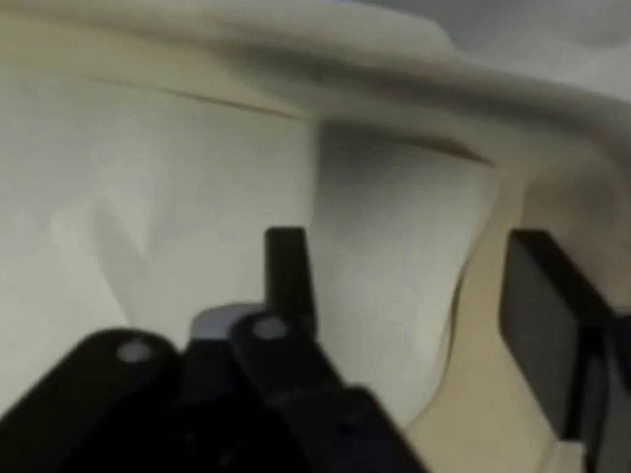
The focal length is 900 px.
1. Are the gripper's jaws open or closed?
Open
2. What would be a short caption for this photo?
Black gripper over pale, creased material
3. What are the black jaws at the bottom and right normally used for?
Gripping and picking things up
4. closest to cam between the surface at [460, 156] and the surface at [379, 34]?
The surface at [379, 34]
